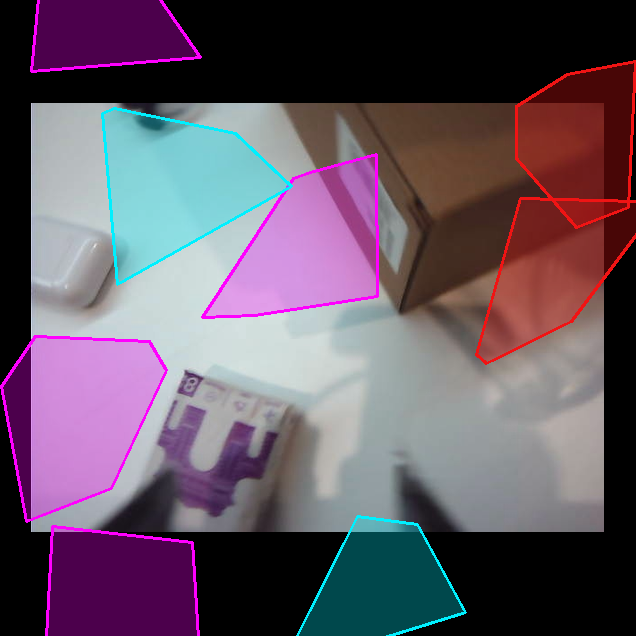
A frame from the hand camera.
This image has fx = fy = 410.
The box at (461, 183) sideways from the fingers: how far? right 2.0 inches
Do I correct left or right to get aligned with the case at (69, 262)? left
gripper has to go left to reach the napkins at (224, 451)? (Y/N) Y
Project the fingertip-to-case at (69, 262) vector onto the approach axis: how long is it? 5.4 inches
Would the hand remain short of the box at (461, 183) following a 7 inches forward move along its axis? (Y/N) N
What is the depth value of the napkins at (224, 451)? 6.3 inches
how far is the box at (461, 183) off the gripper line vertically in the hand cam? up 2.1 inches
